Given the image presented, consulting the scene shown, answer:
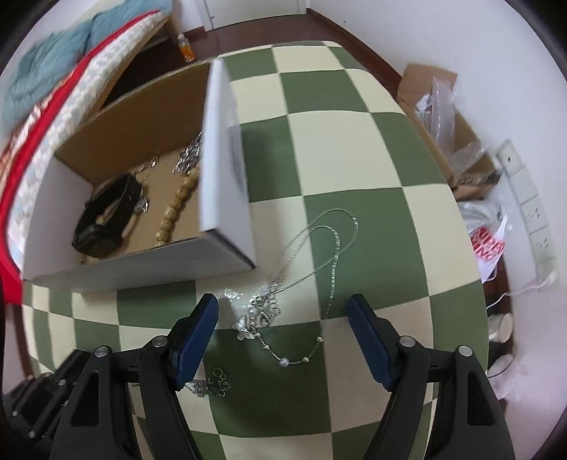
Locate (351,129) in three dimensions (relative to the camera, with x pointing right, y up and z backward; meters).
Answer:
(0.056, 0.091, -0.155)

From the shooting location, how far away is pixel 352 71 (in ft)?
0.59

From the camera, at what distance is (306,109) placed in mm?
164

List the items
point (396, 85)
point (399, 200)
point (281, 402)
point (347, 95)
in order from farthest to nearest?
1. point (396, 85)
2. point (347, 95)
3. point (399, 200)
4. point (281, 402)

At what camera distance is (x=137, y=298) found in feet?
0.43

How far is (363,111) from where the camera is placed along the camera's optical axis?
0.527ft

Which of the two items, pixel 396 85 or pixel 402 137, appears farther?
pixel 396 85

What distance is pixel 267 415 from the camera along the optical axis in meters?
0.10

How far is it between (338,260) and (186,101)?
15.0cm

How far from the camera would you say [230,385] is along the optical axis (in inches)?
4.35

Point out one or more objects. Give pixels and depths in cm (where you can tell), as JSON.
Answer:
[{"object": "open cardboard box", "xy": [226, 184]}, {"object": "bead bracelet", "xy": [175, 209]}, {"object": "butterfly pendant", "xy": [242, 328], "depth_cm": 12.0}, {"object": "plastic bag", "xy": [485, 244]}]

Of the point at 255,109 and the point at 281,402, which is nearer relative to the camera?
the point at 281,402

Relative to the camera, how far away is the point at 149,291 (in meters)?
0.13

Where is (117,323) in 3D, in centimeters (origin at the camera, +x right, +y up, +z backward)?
(-12.7, -6.5, -12.5)

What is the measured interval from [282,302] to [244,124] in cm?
14.4

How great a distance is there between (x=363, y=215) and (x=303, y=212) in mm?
39

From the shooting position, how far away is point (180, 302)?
5.01 inches

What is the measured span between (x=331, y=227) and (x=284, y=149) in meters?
0.07
